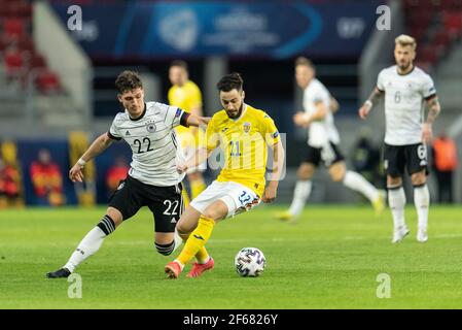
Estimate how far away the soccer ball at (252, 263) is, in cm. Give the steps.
Opposite edges: (234, 261), (266, 261)
Real size ≈ 29.4 cm
Apparent size = 266 − 234 = 32 px
Focal length ≈ 1190 px
Distance from the camera = focal length × real size / apparent size = 1190 × 29.4 / 32 = 1093.3 cm
